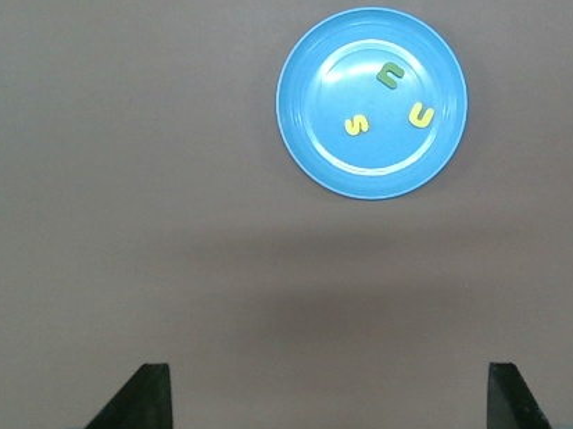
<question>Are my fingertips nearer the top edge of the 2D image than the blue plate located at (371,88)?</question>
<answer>no</answer>
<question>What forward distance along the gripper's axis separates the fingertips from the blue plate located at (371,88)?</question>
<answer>16.5 inches</answer>
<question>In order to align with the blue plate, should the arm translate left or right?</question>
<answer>right</answer>
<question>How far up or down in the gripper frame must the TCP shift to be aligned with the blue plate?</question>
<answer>up by 4.5 inches</answer>
